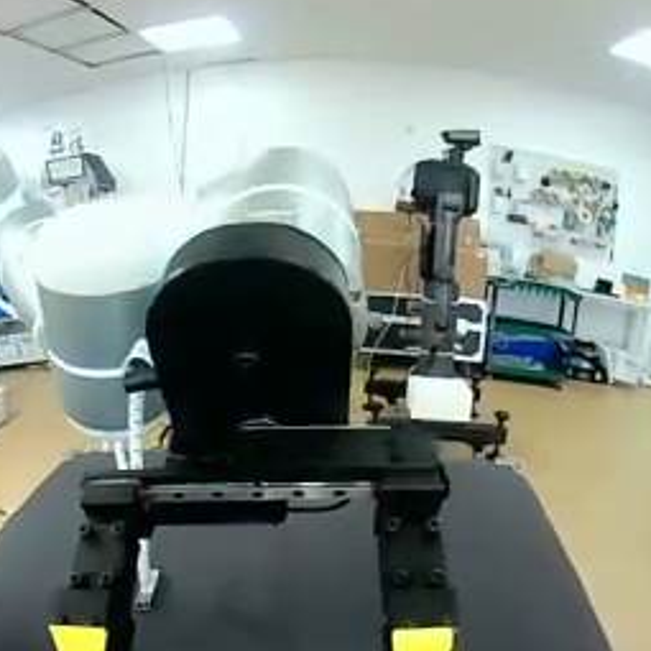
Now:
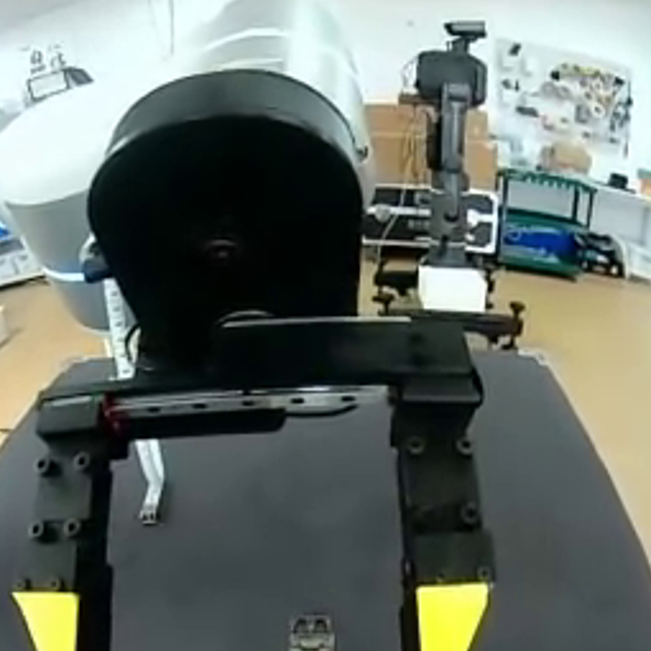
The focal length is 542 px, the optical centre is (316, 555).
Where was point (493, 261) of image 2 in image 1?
[481, 370]
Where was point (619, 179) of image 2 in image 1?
[604, 285]
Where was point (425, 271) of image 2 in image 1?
[413, 381]
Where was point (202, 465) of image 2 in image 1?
[198, 563]
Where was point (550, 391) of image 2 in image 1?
[524, 497]
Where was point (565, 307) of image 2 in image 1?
[548, 415]
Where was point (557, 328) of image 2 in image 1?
[540, 436]
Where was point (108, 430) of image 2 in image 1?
[140, 508]
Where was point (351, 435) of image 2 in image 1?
[334, 539]
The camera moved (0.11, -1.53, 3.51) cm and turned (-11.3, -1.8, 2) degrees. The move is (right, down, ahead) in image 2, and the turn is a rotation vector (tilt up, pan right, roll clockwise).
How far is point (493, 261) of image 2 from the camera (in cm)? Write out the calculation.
In image 1: (481, 370)
Lens distortion: too large to triangulate
Depth ≈ 302.4 cm
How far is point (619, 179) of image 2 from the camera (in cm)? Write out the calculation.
In image 1: (604, 285)
Lens distortion: too large to triangulate
Depth ≈ 289.8 cm
